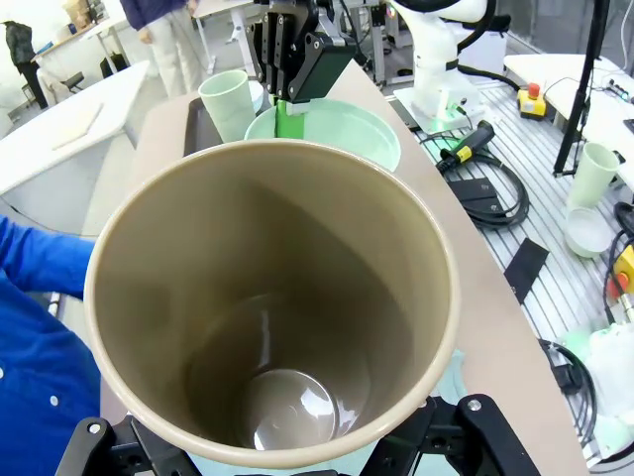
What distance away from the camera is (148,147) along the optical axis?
0.786 m

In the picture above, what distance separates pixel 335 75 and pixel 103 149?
10.021ft

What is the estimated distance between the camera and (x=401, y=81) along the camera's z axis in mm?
2388

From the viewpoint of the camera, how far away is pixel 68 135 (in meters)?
0.985

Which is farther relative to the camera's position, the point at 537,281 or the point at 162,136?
the point at 162,136

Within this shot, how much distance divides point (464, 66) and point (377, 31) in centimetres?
135.6

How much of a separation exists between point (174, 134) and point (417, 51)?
2.086 ft

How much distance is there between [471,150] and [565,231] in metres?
0.287

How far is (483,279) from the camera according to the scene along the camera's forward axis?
17.71 inches

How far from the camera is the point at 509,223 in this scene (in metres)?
0.652

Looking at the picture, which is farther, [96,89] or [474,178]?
[96,89]

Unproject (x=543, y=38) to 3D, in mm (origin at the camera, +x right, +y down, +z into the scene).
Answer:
(2181, -1931, 2431)

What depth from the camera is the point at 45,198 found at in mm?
1771

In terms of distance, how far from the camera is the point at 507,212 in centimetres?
66.0

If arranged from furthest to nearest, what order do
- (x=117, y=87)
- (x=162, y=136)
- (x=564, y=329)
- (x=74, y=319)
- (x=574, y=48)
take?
1. (x=574, y=48)
2. (x=74, y=319)
3. (x=117, y=87)
4. (x=162, y=136)
5. (x=564, y=329)

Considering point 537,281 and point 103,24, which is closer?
point 537,281

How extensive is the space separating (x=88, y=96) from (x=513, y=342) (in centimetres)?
158.2

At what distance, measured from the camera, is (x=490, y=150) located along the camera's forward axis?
80.4 centimetres

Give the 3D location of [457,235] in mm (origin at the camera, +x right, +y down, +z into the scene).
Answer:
(219, -15, 500)

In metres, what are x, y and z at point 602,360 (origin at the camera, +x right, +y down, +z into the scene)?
(0.457, 0.178, 0.404)

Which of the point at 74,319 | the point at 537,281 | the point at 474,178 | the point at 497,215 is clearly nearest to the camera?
the point at 537,281

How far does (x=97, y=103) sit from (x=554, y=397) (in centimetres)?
149.2

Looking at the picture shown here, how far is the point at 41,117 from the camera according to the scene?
1.229m
